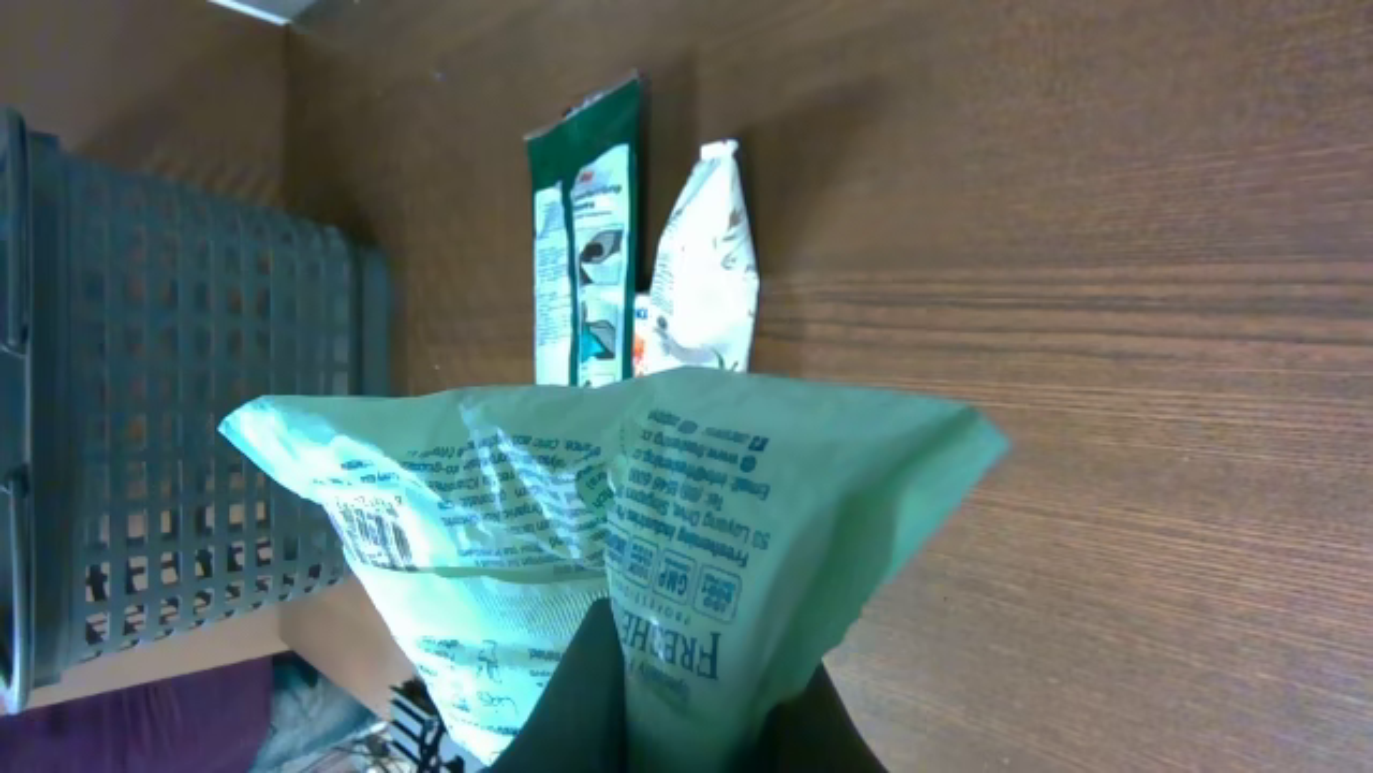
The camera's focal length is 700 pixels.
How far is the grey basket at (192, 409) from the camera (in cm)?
58.2
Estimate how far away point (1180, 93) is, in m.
0.27
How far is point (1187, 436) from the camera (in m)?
0.26
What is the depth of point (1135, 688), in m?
0.27
